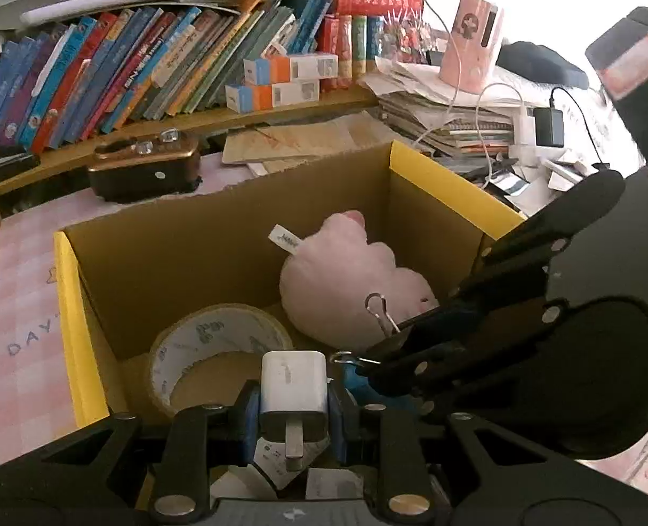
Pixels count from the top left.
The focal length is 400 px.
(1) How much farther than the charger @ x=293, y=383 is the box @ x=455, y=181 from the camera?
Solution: approximately 11.6 centimetres
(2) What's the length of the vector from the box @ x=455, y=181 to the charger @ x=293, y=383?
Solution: approximately 18.0 centimetres
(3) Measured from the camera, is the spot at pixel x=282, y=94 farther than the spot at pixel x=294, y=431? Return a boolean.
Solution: true
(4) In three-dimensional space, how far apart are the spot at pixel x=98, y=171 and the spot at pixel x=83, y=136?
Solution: approximately 17.0 centimetres
